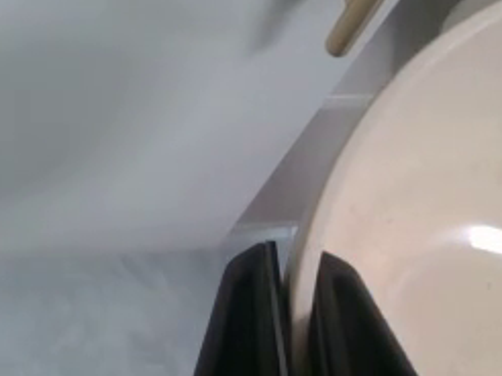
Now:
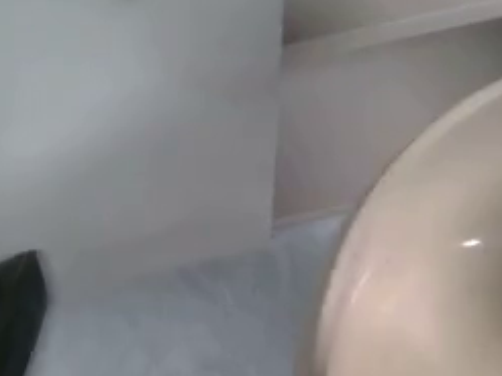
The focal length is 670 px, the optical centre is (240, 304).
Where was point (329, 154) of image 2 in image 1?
[281, 176]
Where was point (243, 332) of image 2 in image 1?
[175, 319]
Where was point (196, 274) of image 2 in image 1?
[138, 262]
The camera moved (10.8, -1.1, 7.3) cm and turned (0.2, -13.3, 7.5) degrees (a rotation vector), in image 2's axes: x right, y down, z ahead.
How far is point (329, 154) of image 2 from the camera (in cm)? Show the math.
Match in image 1: (281, 176)
Lens distortion: small
Corrected for the turn = (281, 176) rotated by (-0.2, 13.3, -7.5) degrees = (424, 159)
Parallax in x = 424 - 329 = 95 px
Pixels from centre = 424 - 240 = 184 px
Depth = (focal length × move right - pixels from centre × move ahead) / parallax = (670 × 10.8 - 184 × 7.3) / 95 = (7236 - 1343.2) / 95 = 5892.8 / 95 = 62.0 cm
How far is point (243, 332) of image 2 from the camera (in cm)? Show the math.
Match in image 1: (175, 319)
Lens distortion: small
Corrected for the turn = (175, 319) rotated by (-0.2, 13.3, -7.5) degrees = (334, 320)
Parallax in x = 334 - 243 = 91 px
Pixels from centre = 334 - 240 = 94 px
Depth = (focal length × move right - pixels from centre × move ahead) / parallax = (670 × 10.8 - 94 × 7.3) / 91 = (7236 - 686.2) / 91 = 6549.8 / 91 = 72.0 cm
